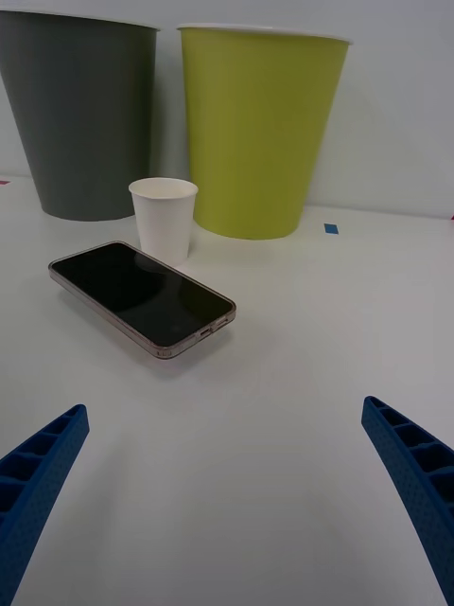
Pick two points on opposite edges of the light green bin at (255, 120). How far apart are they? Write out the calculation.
Actual size ≈ 22.6 cm
Edges: (251, 237), (265, 28)
Size in pixels = √((265 − 251)² + (237 − 28)²) = 209 px
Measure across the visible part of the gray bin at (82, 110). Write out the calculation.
Actual size ≈ 22.9 cm
Edges: (67, 218), (78, 17)
Size in pixels = √((78 − 67)² + (218 − 17)²) = 201 px
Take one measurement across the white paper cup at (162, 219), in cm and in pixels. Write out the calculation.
Actual size ≈ 5.8 cm
Edges: (137, 216), (191, 224)
Size in pixels = √((191 − 137)² + (224 − 216)²) = 55 px
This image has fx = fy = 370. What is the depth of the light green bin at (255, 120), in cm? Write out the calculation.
Distance = focal length × actual size / size in pixels = 370 × 22.6 / 209 = 40.0 cm
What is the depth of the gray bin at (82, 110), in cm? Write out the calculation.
Distance = focal length × actual size / size in pixels = 370 × 22.9 / 201 = 42.2 cm
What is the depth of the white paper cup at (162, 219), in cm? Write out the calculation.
Distance = focal length × actual size / size in pixels = 370 × 5.8 / 55 = 39.0 cm
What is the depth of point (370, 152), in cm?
58.6
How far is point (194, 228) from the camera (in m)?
0.515
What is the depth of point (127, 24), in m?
0.397
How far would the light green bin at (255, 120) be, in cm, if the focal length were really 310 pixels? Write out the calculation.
Distance = focal length × actual size / size in pixels = 310 × 22.6 / 209 = 33.5 cm
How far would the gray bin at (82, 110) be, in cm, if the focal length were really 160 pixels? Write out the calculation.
Distance = focal length × actual size / size in pixels = 160 × 22.9 / 201 = 18.2 cm
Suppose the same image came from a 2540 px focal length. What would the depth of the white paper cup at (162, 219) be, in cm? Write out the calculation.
Distance = focal length × actual size / size in pixels = 2540 × 5.8 / 55 = 267.9 cm
